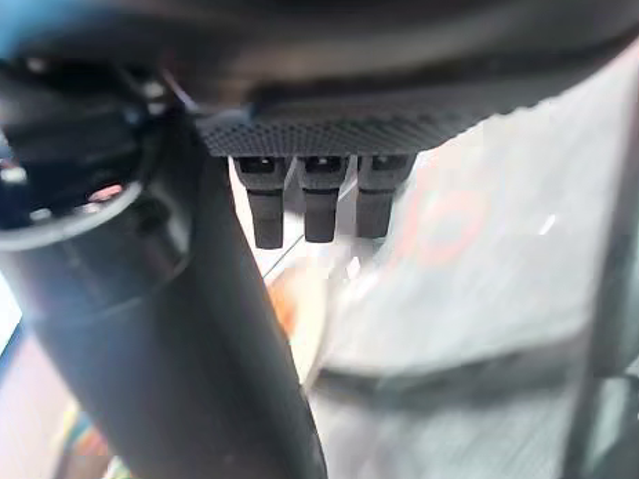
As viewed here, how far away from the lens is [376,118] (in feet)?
0.19

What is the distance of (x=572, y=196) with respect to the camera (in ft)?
0.85

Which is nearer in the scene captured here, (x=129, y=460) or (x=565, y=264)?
(x=129, y=460)

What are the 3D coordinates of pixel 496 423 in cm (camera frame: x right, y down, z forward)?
(10.5, 11.0, 25.0)

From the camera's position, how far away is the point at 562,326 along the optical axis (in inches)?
9.39

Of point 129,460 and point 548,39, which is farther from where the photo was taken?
point 129,460

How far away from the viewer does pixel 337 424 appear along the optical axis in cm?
38.3

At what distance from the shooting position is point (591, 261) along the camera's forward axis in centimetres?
23.7

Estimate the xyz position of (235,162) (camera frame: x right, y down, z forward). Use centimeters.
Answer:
(-2.4, -2.2, 11.8)

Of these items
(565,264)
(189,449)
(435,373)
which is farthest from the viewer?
(435,373)

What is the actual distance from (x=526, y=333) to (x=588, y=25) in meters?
0.24

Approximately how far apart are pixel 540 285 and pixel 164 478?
0.801ft

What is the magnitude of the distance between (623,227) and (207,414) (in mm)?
221

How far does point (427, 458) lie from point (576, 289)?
148mm

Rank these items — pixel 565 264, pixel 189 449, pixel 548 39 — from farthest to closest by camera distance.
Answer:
pixel 565 264 → pixel 189 449 → pixel 548 39

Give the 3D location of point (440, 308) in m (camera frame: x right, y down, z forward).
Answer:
(0.091, 0.053, 0.321)

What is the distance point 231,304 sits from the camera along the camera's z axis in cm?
6.3

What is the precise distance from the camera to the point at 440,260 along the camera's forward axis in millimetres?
337

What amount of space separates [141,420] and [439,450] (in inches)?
10.45

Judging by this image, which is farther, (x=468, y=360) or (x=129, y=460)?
(x=468, y=360)

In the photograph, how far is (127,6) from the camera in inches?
1.60

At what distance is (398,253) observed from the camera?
0.39 m

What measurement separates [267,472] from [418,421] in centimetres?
24.7
